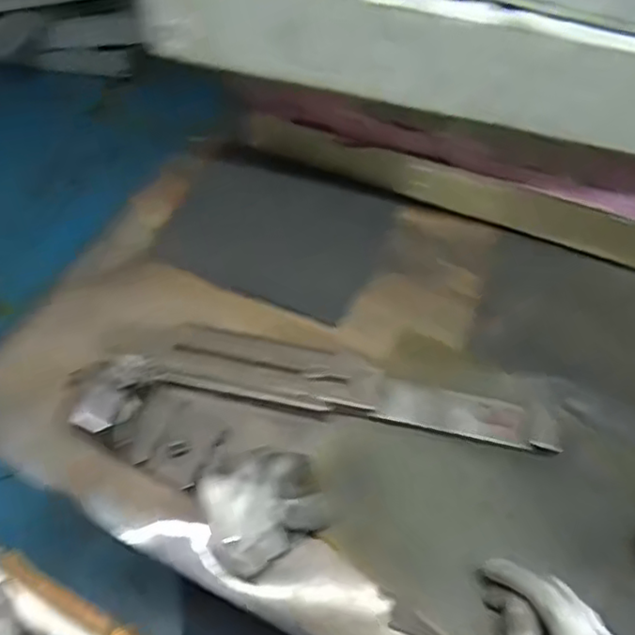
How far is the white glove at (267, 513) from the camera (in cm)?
48.4
